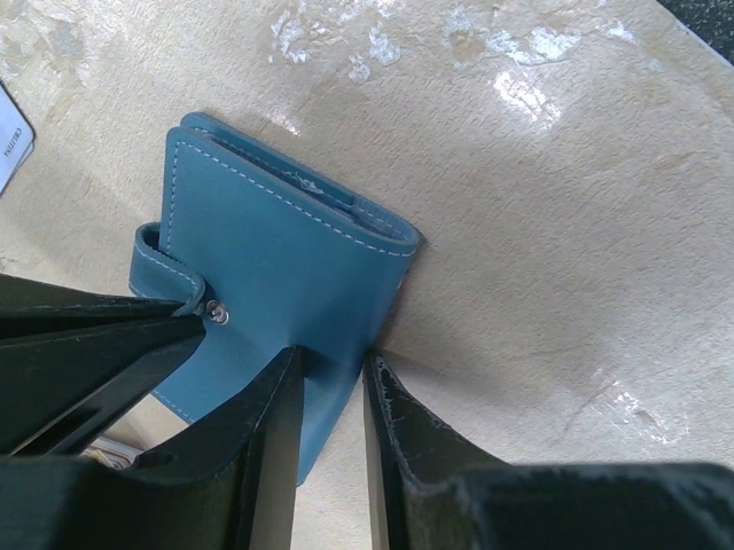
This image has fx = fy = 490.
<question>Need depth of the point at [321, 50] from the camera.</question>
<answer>The depth is 123 millimeters.</answer>
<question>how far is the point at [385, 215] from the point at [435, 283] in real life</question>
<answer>23 millimeters or so.</answer>
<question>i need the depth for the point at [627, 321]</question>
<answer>About 115 millimeters from the camera.</answer>
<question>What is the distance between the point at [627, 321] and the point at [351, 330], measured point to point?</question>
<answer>The distance is about 69 millimeters.</answer>
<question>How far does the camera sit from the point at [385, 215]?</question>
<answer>130 millimeters or so.</answer>
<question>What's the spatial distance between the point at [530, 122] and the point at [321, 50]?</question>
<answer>Approximately 54 millimeters.</answer>
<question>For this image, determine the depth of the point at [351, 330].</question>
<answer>Somewhere near 136 millimeters.</answer>
